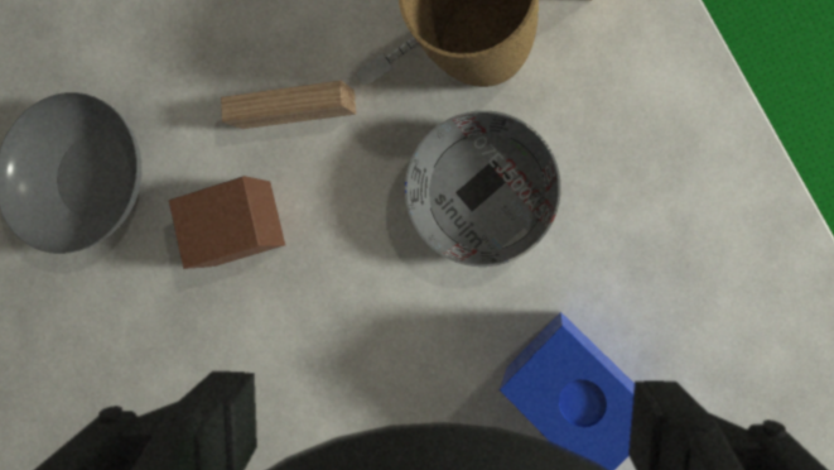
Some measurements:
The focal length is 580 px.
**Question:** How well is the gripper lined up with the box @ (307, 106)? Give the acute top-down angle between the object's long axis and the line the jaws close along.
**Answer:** about 7 degrees

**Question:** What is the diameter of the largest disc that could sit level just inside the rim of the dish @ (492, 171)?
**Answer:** about 4.2 in

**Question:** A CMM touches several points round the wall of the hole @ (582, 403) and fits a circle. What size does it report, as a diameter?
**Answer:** about 1.1 in

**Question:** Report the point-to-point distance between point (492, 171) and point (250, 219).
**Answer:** about 7.2 in

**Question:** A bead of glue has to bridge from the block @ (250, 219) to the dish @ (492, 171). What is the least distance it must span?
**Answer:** about 4.4 in

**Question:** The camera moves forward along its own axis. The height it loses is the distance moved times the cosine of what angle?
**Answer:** about 13 degrees

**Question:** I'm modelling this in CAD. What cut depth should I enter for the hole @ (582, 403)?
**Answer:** about 0.2 in

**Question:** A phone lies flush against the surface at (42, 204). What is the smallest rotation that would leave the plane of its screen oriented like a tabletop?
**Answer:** about 36 degrees

